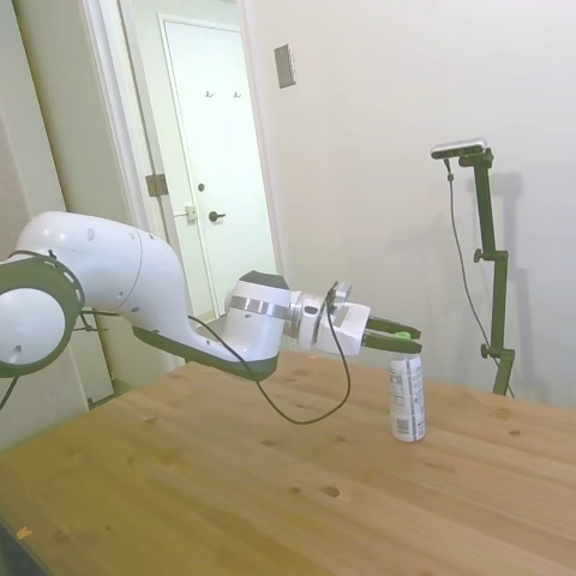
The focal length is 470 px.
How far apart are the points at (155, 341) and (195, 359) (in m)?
0.07
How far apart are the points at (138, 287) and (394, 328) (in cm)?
46.9
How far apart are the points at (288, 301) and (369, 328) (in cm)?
18.3
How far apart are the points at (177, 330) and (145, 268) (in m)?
0.10
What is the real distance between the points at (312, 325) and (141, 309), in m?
0.28
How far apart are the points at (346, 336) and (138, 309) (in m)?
0.32
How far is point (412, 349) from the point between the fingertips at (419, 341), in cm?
4.0
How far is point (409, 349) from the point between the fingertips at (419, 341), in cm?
4.2
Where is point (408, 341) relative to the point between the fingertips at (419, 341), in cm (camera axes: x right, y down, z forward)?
-2.7, -0.4, -3.7
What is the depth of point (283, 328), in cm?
77.5
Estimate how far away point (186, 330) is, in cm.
65.6
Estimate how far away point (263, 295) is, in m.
0.74
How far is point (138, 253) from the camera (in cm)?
57.6
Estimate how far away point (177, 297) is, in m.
0.63
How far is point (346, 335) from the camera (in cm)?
75.2
